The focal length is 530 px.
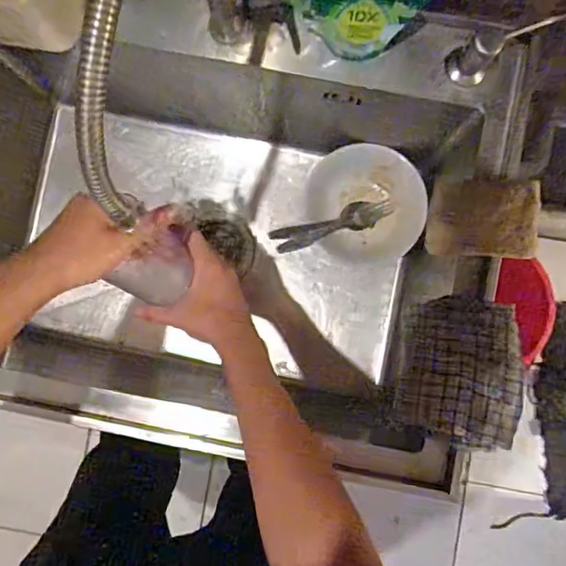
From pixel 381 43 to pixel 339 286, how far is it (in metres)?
0.326

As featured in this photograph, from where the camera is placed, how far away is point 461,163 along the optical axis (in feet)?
1.847

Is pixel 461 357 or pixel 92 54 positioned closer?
pixel 92 54

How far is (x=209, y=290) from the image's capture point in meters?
0.533

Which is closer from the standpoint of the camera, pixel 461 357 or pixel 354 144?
pixel 461 357

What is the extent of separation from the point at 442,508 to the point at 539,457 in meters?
0.260

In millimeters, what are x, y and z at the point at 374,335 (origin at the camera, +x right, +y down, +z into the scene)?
(124, 72, 728)

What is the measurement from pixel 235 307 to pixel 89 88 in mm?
281

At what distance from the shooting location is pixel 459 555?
129.6 centimetres

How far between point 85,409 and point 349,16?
0.451 meters

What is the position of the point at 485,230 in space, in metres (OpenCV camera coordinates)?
(0.197, -0.051, 0.517)

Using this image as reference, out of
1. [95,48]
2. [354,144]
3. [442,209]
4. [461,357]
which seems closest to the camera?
[95,48]

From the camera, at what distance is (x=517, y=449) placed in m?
1.297

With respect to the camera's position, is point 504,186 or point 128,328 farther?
point 128,328

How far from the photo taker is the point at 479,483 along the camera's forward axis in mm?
1288

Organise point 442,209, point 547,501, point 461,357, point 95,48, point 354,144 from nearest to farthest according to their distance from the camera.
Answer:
point 95,48
point 461,357
point 442,209
point 354,144
point 547,501

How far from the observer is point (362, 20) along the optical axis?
0.486 meters

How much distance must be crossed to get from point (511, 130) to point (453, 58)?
93 mm

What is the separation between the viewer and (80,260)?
1.372 feet

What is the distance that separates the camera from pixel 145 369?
2.452ft

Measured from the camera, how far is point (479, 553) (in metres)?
1.299

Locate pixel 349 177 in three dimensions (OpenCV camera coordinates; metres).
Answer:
(0.089, -0.141, 0.714)

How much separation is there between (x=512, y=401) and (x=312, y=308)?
1.065 feet
